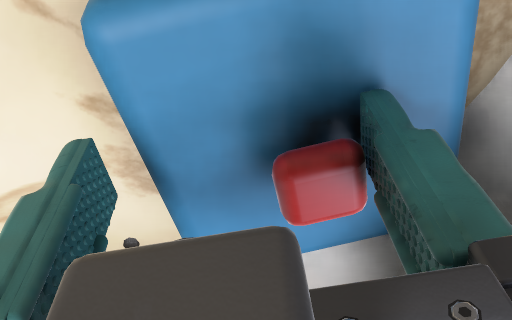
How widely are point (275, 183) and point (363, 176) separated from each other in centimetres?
2.9

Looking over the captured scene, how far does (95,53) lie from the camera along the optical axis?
0.436ft

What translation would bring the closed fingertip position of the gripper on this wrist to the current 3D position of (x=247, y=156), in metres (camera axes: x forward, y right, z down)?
(0.004, 0.006, 0.004)

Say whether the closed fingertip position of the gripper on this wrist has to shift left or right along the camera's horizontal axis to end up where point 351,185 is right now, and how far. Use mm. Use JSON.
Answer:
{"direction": "right", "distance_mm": 41}

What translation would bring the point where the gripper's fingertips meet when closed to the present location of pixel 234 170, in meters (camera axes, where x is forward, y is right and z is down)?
(0.008, 0.001, 0.009)

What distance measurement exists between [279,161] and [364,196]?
0.034 metres

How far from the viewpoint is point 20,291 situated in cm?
9.7

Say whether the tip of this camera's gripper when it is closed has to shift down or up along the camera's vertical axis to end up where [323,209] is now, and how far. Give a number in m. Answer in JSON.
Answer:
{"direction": "down", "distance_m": 0.022}

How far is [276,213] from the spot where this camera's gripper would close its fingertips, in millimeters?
42

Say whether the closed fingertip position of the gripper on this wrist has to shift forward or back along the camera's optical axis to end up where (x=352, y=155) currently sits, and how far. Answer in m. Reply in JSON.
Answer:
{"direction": "back", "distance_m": 0.021}

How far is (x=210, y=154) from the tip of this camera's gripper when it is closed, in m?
0.009

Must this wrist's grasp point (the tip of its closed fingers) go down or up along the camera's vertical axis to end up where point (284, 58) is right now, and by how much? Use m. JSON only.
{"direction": "up", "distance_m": 0.028}

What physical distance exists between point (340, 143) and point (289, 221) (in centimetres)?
3.5

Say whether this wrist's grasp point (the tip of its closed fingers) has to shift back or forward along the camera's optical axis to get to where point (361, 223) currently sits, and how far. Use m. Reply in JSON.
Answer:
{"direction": "forward", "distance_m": 0.037}

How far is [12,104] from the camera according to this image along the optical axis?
0.665 feet

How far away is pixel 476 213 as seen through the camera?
3.68 inches

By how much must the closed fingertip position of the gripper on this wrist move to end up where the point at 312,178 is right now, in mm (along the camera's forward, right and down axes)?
(-20, 27, 11)

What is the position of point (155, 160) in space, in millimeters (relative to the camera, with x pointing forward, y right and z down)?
(160, -38, 0)

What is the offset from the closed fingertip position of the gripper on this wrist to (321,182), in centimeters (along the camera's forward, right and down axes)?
(-1.9, 3.0, 1.2)

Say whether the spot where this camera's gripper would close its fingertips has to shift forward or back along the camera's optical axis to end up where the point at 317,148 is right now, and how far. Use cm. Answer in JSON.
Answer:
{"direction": "back", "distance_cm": 1.9}
